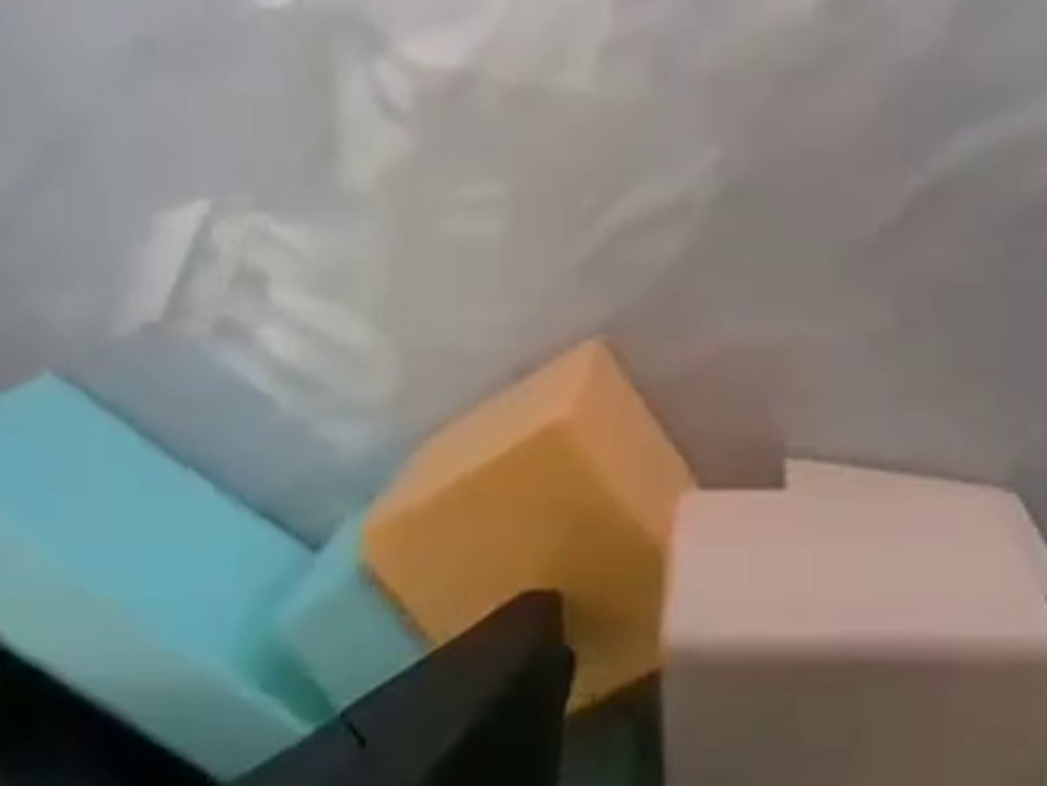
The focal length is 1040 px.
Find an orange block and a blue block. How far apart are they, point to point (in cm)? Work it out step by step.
Orange block: pixel (529, 501), depth ≈ 10.9 cm
Blue block: pixel (27, 513), depth ≈ 12.0 cm
Difference across the image ≈ 6.0 cm
Depth difference = 12.0 - 10.9 = 1.1 cm
Distance = √(difference across the image² + depth difference²) = √(6.0² + 1.1²) = 6.1 cm
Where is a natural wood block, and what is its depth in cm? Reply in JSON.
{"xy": [860, 682], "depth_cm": 8.8}
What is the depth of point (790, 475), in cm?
13.6
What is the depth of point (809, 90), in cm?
12.2
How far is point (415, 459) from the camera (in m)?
0.129
